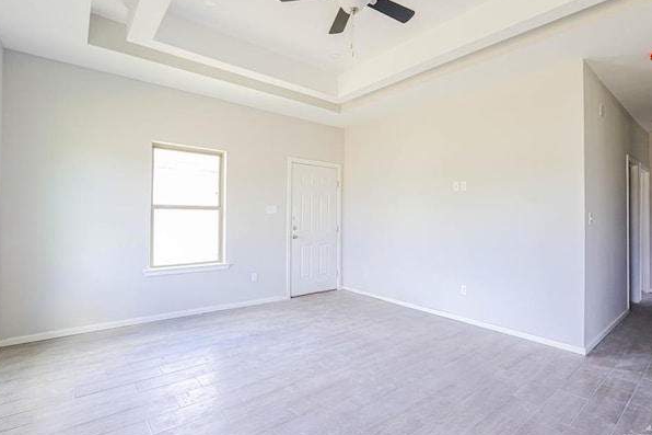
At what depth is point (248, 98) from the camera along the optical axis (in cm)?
433

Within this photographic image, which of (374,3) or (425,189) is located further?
(425,189)

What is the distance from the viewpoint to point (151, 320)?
3.94m

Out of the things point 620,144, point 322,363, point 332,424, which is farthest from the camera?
point 620,144

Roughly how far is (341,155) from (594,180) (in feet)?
11.7

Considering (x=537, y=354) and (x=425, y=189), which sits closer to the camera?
(x=537, y=354)

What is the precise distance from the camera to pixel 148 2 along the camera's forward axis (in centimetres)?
251

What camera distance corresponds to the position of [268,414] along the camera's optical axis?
84.6 inches

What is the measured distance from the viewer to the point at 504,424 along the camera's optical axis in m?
2.02

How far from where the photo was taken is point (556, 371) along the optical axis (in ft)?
8.87

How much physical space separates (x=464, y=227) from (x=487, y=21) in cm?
221

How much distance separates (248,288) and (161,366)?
76.4 inches

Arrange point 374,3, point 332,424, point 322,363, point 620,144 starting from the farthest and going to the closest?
point 620,144 → point 322,363 → point 374,3 → point 332,424

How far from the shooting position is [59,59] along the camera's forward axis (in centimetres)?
337

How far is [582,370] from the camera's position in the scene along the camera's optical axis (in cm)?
272

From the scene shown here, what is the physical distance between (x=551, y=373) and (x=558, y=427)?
832mm

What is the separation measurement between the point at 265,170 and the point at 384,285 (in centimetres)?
250

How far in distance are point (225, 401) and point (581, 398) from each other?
98.9 inches

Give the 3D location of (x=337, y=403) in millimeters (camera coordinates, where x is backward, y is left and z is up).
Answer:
(-2258, -81, -1274)

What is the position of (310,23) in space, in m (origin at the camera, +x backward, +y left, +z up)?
(-3.15, 0.15, 1.84)

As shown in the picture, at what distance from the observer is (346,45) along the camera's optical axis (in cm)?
357

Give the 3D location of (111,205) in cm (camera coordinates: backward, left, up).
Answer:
(-370, 236, 13)

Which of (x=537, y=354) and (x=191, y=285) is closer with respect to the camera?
(x=537, y=354)
